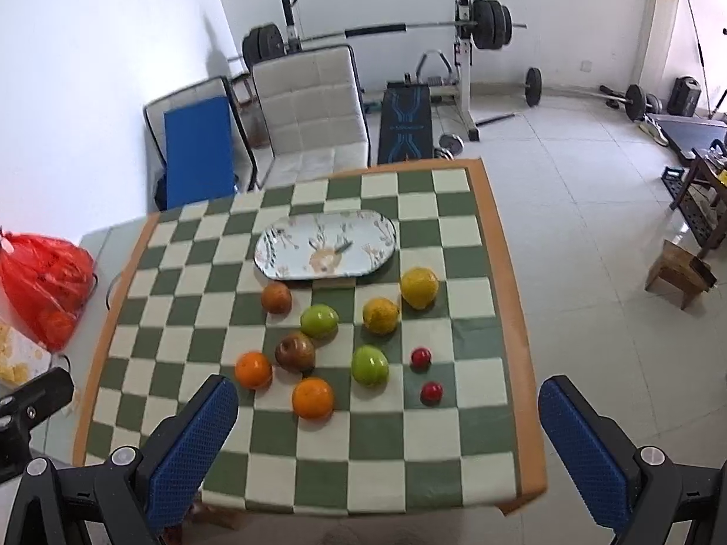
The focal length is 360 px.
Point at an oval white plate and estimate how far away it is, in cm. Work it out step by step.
Pixel: (330, 244)
Opposite edges: (255, 250), (396, 240)
Span in the image = sqrt((396 - 255)**2 + (250 - 240)**2) = 141 px
True span ~ 28.5 cm
Distance = focal length * true span / span in the image = 360 * 28.5 / 141 = 72.8 cm
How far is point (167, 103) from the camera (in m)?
1.18
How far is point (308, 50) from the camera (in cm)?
116.5
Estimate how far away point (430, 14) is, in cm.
189.7
